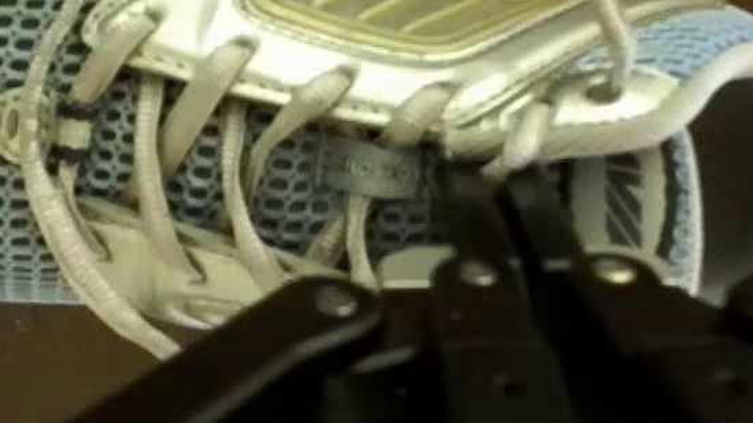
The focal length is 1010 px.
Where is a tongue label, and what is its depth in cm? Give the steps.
Pixel: (364, 170)
Endpoints: (319, 160), (425, 178)
Apparent size = √((425 − 319)² + (178 − 160)²) = 108 px
Real size ≈ 1.8 cm
Distance = focal length × real size ÷ apparent size = 1010 × 1.8 ÷ 108 = 16.8 cm
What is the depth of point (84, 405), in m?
0.319
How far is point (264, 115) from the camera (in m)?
0.177
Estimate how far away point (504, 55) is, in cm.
17.6
